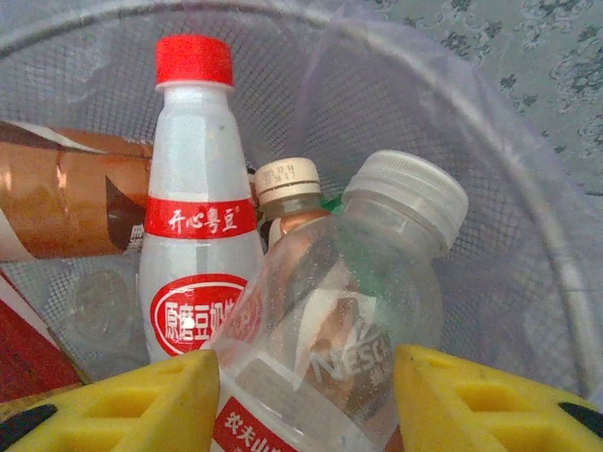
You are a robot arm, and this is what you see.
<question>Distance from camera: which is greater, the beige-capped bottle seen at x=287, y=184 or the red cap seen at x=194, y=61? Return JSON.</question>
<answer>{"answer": "beige-capped bottle"}</answer>
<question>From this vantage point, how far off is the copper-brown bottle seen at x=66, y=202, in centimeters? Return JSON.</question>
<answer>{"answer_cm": 13.8}</answer>
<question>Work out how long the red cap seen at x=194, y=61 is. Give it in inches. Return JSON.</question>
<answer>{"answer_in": 1.1}</answer>
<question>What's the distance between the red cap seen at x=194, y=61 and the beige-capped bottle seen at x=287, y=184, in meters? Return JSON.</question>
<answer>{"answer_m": 0.061}</answer>
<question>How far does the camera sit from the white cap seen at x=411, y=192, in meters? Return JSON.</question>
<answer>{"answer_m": 0.131}</answer>
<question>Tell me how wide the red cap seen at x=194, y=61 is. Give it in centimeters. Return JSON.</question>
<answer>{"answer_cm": 1.7}</answer>
